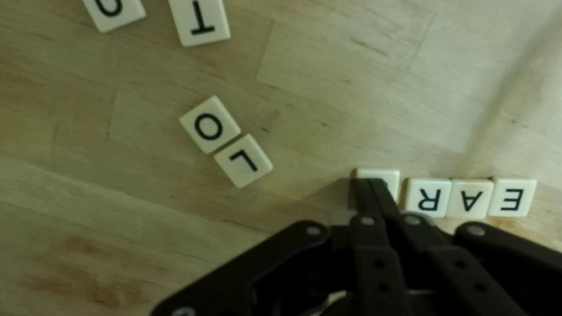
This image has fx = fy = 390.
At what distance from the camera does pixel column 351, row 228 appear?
12.1 centimetres
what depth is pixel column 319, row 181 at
17.3 centimetres
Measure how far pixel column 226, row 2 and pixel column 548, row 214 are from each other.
17.1 centimetres
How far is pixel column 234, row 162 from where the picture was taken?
16.5 centimetres
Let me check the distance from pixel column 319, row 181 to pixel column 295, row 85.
4.5 centimetres
